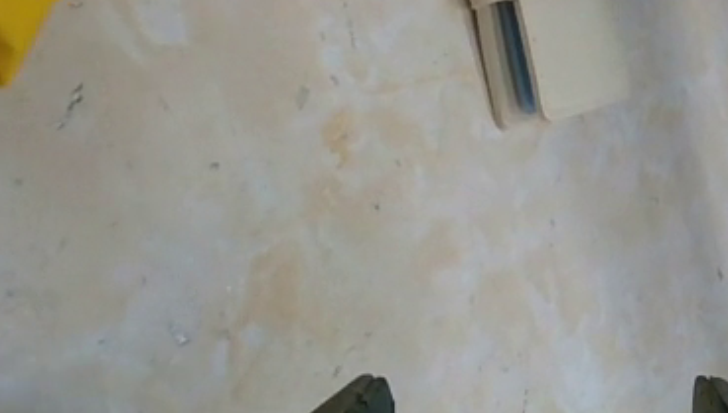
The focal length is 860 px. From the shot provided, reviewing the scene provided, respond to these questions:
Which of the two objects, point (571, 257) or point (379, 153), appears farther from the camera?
point (571, 257)

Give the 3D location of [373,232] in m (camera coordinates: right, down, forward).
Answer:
(0.004, 0.007, 0.244)

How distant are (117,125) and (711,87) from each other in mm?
342

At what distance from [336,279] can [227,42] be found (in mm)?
64

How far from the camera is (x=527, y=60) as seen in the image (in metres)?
0.283

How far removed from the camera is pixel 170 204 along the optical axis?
0.200 m

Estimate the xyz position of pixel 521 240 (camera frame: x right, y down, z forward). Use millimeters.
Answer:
(55, 12, 294)

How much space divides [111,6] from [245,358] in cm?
8.2

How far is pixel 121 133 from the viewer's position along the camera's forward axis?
0.195 metres

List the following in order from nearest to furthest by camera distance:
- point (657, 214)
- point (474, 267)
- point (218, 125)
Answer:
point (218, 125) → point (474, 267) → point (657, 214)

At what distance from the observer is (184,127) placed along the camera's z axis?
20.6 centimetres

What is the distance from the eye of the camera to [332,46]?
0.796 ft

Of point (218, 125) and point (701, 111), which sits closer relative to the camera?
point (218, 125)

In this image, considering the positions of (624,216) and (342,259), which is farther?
(624,216)

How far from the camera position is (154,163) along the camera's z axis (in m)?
0.200

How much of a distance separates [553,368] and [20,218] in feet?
0.609

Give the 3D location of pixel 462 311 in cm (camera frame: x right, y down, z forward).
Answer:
(3.1, 3.3, 26.6)

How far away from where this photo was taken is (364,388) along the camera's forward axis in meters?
0.138

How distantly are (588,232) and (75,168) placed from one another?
0.202 m

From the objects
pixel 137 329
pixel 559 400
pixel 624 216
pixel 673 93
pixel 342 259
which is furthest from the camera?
pixel 673 93

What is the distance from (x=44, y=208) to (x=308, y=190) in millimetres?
67

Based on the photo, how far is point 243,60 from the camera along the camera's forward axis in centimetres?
22.1

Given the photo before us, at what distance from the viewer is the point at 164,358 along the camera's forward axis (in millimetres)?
193
